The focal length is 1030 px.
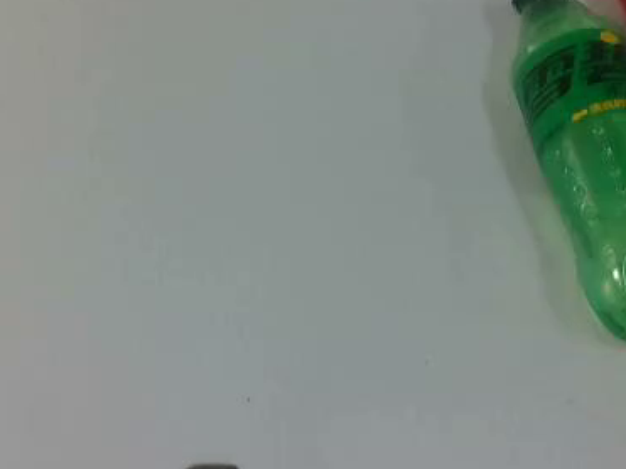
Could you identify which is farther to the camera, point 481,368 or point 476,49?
point 476,49

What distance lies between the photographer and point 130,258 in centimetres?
50.1

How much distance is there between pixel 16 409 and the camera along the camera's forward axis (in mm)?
444

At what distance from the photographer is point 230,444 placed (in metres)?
0.43

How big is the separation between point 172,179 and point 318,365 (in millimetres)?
137

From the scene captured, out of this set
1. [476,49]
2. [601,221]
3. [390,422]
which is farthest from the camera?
[476,49]

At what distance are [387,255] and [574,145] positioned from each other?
0.10 m

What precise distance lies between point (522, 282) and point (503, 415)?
7.5cm

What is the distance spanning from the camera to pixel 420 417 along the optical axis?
44.6cm

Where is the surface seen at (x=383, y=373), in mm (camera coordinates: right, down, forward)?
(31, 62, 460)

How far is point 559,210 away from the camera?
19.97 inches

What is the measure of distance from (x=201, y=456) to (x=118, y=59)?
26.6cm

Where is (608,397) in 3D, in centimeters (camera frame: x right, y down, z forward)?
(12.8, 7.1, 45.5)

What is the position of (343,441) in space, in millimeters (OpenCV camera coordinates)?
(13, 88, 437)

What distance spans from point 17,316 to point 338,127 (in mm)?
200

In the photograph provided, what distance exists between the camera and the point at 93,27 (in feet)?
2.03

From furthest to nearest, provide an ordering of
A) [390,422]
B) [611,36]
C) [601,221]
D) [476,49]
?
[476,49] → [611,36] → [601,221] → [390,422]

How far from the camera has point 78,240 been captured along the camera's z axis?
0.51 meters

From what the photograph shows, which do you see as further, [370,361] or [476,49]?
[476,49]

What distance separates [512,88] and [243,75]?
0.15 metres

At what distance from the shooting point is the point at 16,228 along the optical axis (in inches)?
20.14

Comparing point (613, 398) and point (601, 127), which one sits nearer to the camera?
point (613, 398)

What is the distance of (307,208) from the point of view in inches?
20.68
